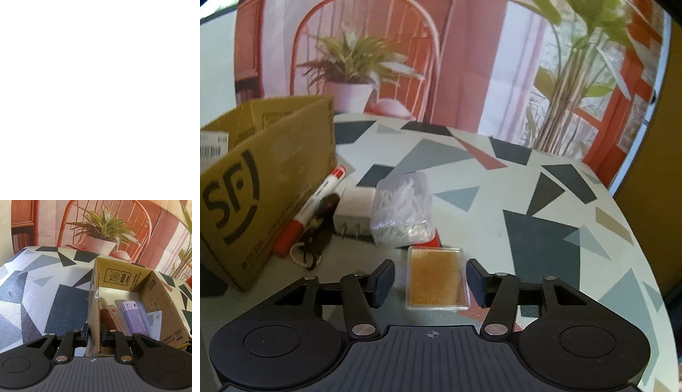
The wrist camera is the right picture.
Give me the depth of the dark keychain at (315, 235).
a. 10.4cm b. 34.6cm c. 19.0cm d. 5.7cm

c.

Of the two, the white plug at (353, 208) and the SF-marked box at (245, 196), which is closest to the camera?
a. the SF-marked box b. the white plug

a.

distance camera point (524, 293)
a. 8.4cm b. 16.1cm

a.

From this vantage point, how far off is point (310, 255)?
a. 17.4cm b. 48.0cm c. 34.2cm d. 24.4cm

a.

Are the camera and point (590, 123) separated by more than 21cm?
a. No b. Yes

b.

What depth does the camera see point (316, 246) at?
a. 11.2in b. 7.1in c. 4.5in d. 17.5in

b.

